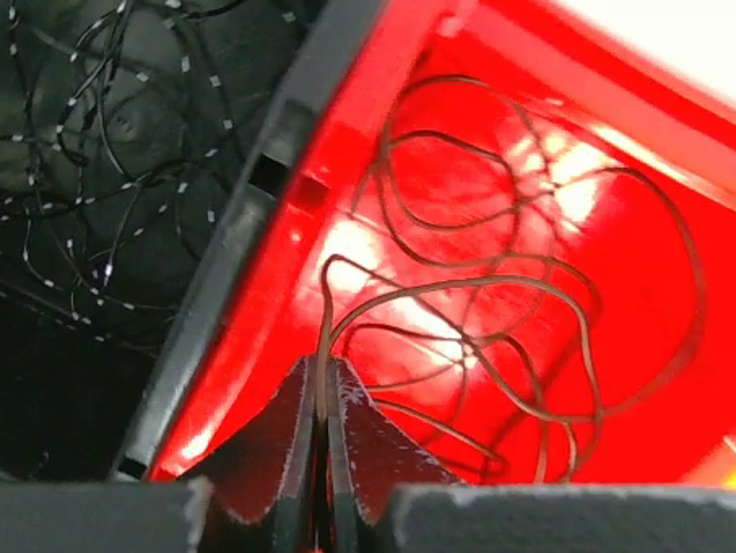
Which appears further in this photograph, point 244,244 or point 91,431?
point 91,431

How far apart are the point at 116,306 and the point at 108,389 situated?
32mm

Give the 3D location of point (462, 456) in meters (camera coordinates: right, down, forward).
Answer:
(0.034, 0.065, 0.232)

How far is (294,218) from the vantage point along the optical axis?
0.13m

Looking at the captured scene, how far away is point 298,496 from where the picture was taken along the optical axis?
0.228 ft

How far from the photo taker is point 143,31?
187 millimetres

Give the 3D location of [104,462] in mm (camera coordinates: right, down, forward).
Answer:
(-77, 55, 181)

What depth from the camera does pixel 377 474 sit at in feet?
0.26

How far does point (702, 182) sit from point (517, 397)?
9.4cm

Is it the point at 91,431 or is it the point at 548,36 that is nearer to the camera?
the point at 548,36

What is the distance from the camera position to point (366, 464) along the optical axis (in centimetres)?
8.3

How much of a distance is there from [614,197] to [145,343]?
163 millimetres

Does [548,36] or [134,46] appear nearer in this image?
[548,36]

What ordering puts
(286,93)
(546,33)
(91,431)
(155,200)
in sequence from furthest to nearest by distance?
(155,200)
(91,431)
(546,33)
(286,93)

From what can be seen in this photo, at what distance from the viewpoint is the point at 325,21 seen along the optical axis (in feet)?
0.41

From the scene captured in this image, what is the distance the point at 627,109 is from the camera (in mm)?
148

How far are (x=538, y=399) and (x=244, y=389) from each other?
0.362 ft

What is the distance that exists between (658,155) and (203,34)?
128 mm

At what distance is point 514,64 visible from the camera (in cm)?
14.5

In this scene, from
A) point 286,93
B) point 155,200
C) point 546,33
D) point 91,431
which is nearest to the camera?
point 286,93

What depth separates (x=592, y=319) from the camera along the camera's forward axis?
0.20 m

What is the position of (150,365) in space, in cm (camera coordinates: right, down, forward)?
(-7.7, 3.1, 22.1)

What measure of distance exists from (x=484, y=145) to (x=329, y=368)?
0.09m
